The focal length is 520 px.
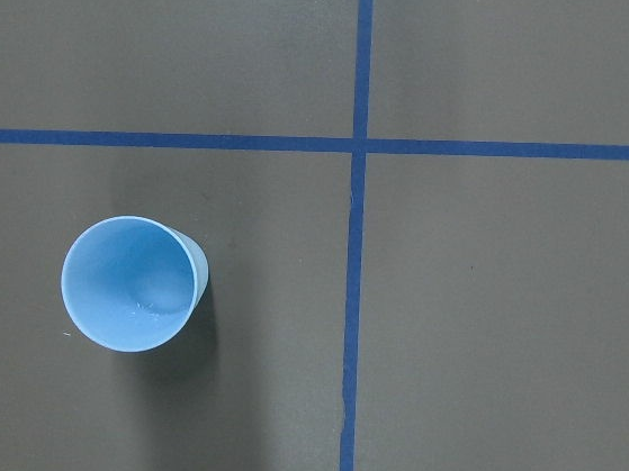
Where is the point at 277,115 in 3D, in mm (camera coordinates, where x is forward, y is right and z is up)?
(370, -26, 86)

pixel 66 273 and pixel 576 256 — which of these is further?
pixel 576 256

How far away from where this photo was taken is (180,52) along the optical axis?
36.9 cm

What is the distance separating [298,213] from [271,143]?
0.05m

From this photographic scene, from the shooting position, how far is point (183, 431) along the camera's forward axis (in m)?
0.37

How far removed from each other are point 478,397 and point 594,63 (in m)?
0.25

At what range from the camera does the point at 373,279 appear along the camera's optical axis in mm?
372

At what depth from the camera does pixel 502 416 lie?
0.37m

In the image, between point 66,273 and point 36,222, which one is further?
point 36,222

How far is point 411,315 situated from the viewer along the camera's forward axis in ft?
1.22

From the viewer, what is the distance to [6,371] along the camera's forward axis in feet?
1.22

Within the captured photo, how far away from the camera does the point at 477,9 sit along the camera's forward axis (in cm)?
36.8

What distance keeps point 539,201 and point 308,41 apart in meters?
0.20

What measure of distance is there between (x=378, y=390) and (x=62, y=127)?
0.973 feet

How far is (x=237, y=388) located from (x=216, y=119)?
0.639 ft

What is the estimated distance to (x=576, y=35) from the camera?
36.9cm

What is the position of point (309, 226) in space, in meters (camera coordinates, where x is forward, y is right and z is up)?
(0.371, -0.003, 0.006)

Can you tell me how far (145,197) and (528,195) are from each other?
27.2 centimetres

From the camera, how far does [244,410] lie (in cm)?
37.4

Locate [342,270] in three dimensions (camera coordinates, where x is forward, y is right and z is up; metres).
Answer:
(0.372, 0.020, -0.025)
